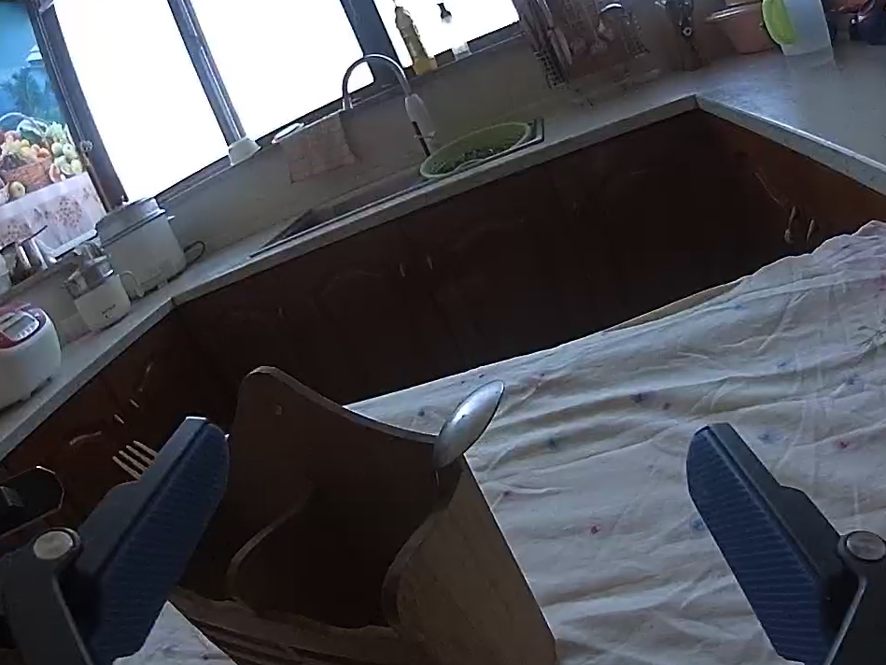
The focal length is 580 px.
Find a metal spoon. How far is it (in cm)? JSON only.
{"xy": [473, 413], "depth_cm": 18.0}
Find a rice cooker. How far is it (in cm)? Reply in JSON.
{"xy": [1, 354], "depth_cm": 96.4}
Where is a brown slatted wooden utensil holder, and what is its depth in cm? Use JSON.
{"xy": [354, 573], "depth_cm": 20.7}
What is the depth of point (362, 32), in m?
1.862
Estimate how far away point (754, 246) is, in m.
1.028
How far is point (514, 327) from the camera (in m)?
1.352
